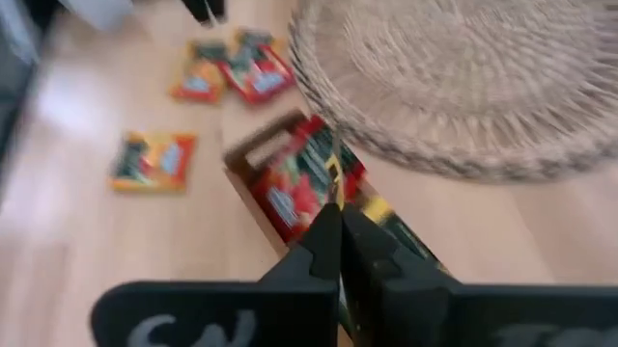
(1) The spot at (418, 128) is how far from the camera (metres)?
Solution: about 0.286 metres
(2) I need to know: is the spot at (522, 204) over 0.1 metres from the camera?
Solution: yep
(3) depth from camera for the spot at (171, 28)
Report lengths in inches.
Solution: about 16.0 inches
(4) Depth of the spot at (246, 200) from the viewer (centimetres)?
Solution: about 25.2 centimetres
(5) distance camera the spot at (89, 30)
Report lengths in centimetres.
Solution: about 42.3 centimetres
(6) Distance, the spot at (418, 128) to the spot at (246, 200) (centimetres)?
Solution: about 16.7 centimetres
